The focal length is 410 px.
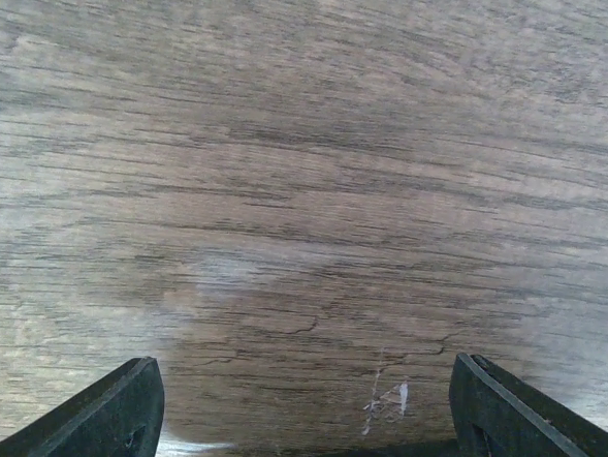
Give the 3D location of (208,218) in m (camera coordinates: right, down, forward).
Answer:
(-0.027, -0.003, 0.115)

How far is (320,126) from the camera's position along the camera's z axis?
11.3 cm

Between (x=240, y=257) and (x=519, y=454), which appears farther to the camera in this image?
(x=240, y=257)

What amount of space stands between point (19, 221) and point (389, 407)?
0.418 feet

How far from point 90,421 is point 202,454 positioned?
81 mm

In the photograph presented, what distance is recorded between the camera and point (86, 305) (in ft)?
0.383

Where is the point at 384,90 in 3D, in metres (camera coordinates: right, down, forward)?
(0.023, -0.039, 0.113)

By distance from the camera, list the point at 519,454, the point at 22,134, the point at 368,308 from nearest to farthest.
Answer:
1. the point at 519,454
2. the point at 22,134
3. the point at 368,308

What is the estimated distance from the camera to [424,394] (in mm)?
137

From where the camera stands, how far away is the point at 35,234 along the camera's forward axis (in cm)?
11.1

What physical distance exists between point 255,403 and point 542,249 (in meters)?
0.106

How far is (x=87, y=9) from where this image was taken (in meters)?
0.100

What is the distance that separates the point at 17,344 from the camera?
0.117m

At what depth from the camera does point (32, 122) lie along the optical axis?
10.4 cm

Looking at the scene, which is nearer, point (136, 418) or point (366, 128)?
point (136, 418)

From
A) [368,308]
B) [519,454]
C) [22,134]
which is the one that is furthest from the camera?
[368,308]

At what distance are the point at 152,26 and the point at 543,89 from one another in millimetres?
111

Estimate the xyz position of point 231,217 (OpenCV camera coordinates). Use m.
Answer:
(-0.021, -0.003, 0.116)

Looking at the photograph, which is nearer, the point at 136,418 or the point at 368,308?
the point at 136,418

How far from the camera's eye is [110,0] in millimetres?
101

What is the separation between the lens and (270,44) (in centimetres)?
10.7

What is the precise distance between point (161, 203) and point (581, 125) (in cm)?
12.7
